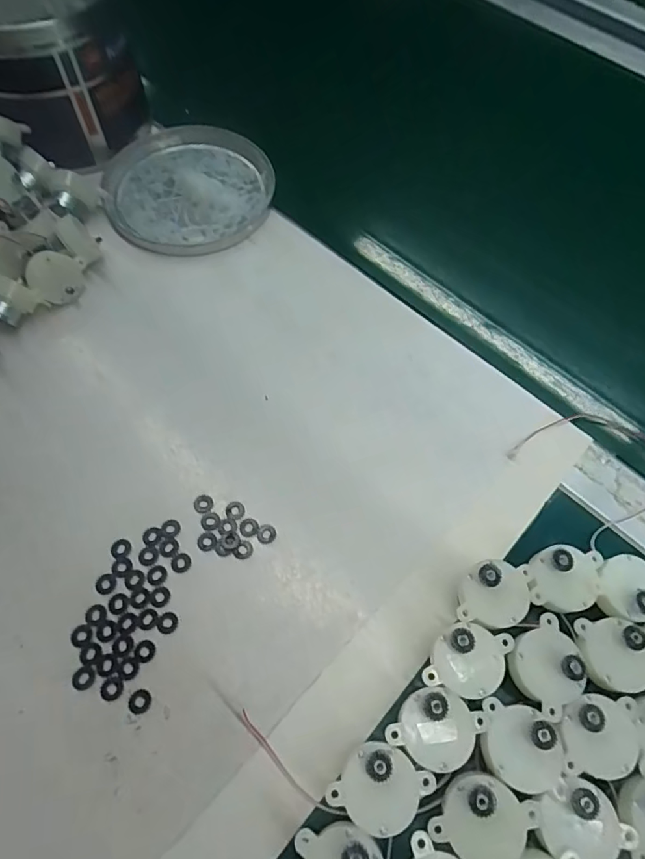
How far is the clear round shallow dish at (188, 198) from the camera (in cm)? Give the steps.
Edge pixels: (101, 189), (275, 189)
True size ≈ 13.8 cm
Size in the image = 275 − 101 = 174 px
Focal length ≈ 500 px
Depth = focal length × true size ÷ size in the image = 500 × 13.8 ÷ 174 = 39.7 cm
